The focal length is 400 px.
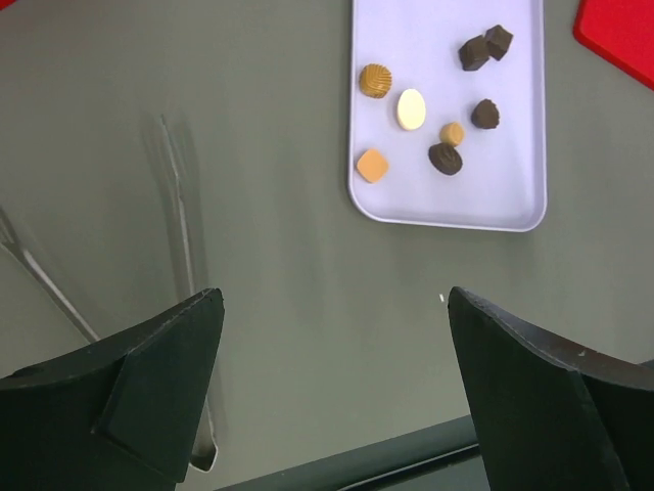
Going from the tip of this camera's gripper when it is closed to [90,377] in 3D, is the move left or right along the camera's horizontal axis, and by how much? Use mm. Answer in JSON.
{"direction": "left", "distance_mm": 44}

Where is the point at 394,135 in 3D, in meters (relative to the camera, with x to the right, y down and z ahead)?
(0.061, -0.107, 0.387)

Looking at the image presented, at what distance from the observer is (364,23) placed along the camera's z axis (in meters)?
0.386

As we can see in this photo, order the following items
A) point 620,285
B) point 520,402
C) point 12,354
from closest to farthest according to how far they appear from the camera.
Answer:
point 520,402, point 12,354, point 620,285

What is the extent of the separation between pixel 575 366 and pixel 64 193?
1.138 feet

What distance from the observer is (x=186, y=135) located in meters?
0.333

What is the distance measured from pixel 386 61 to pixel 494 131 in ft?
0.445

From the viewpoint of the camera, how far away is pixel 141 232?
1.045 feet

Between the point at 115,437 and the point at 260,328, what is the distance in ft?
0.867

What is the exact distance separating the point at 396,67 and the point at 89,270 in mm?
331

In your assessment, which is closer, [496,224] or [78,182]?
[78,182]

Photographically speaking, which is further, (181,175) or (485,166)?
(485,166)

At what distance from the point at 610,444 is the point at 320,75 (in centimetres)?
36.7

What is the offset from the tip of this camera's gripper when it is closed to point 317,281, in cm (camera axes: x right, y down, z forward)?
(-1.4, 1.3, 20.8)

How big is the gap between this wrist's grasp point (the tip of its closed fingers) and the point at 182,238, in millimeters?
218

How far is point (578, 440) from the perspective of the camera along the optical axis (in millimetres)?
69

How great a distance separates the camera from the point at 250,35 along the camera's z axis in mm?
355

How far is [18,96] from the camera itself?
301 mm

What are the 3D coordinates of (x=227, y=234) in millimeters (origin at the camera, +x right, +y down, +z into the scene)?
(-89, -10, 337)

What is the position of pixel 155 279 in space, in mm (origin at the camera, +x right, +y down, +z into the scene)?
(-142, 27, 319)

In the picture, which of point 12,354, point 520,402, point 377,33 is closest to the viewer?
point 520,402

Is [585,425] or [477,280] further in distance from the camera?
[477,280]

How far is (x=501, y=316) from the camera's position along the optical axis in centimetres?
11.2

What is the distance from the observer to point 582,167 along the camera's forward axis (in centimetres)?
45.5

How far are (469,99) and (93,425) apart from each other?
433mm

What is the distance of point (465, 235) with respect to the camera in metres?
0.404

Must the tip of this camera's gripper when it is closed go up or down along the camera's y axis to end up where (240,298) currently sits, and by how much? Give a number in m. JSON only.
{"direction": "down", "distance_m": 0.025}
